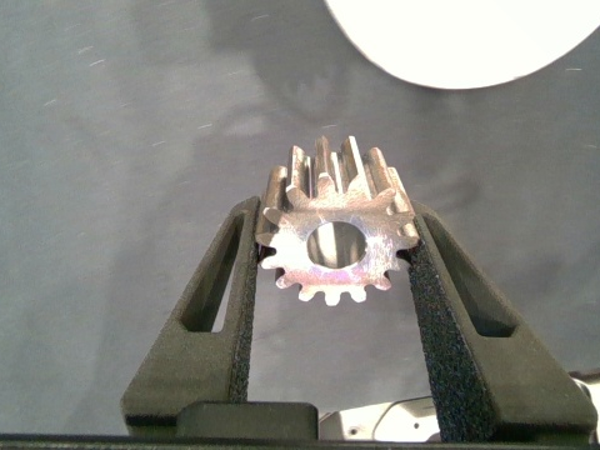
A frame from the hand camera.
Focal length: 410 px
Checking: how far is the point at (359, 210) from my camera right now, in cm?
9.9 cm.

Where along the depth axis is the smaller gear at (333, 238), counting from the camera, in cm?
10.9 cm.

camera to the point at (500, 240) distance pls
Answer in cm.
23.9 cm.

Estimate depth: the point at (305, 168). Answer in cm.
11.1 cm.

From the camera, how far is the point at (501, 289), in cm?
25.7 cm.

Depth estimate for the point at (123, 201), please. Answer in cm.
21.1 cm.

